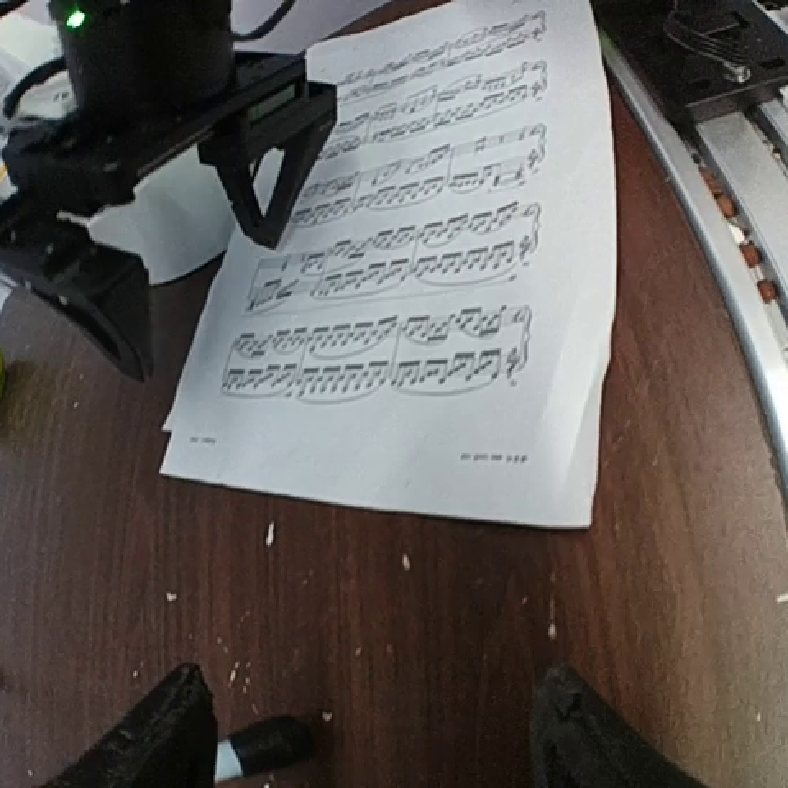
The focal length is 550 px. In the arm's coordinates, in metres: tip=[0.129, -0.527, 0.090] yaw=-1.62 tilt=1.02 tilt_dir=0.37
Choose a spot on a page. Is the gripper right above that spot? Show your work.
Page: pixel (406, 360)
Where the gripper would land: (509, 681)
Error right in the picture ≈ -0.030 m
Error up in the picture ≈ 0.117 m
Picture right, in the arm's axes = (cos(yaw), sin(yaw)) = (cos(-1.62), sin(-1.62)) = (-0.049, -0.999)
Picture up, in the arm's axes = (-sin(yaw), cos(yaw)) = (0.999, -0.049)
Move = error right × picture right + error up × picture up = -0.030 × (-0.049, -0.999) + 0.117 × (0.999, -0.049) = (0.118, 0.024) m
Target = tip + move = (0.129, -0.527) + (0.118, 0.024) = (0.247, -0.503) m
Distance to move = √(0.118² + 0.024²) = 0.120 m
Lined up (within 0.02 m)? 0.120 ≥ 0.02, so no
